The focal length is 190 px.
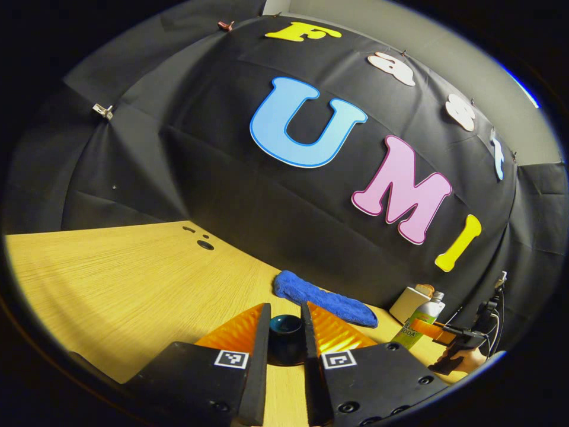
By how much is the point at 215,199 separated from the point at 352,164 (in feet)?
1.49

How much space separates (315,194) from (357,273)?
0.34 metres

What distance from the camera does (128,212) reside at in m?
0.51

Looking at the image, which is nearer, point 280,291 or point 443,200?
point 280,291

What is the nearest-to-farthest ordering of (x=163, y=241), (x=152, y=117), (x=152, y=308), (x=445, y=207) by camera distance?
(x=152, y=308), (x=163, y=241), (x=152, y=117), (x=445, y=207)

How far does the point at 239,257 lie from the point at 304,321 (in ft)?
1.63

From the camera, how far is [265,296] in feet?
1.28

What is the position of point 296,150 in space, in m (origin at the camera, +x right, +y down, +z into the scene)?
(0.036, -0.214, 0.537)

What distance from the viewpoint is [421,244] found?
54.5 cm

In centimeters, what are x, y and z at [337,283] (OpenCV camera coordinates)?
(18.5, 27.4, 60.1)

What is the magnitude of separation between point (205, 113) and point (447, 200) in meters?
0.94

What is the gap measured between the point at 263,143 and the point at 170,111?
14.99 inches

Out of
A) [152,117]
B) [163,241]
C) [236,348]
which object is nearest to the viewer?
[236,348]

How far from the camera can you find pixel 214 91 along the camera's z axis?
49.9 centimetres

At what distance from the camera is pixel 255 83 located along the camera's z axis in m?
0.50

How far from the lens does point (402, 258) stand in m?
0.56

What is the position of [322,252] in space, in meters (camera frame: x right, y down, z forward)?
(0.121, 0.141, 0.587)

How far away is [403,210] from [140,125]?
3.074 ft

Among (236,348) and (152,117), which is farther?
(152,117)

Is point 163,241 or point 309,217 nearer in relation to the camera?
point 163,241

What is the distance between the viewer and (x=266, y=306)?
13.0 centimetres

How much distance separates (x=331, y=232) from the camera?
0.57 meters

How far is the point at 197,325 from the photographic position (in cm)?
19.1
